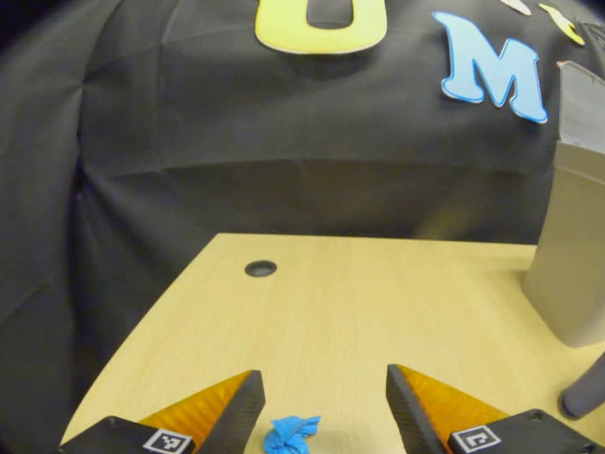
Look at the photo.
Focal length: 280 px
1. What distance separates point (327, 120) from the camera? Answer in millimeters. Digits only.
566
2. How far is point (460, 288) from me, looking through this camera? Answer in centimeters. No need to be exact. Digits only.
43
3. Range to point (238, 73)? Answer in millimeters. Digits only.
531
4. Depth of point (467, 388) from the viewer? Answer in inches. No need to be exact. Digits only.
9
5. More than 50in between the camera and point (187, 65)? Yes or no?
no
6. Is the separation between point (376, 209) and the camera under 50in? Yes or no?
yes
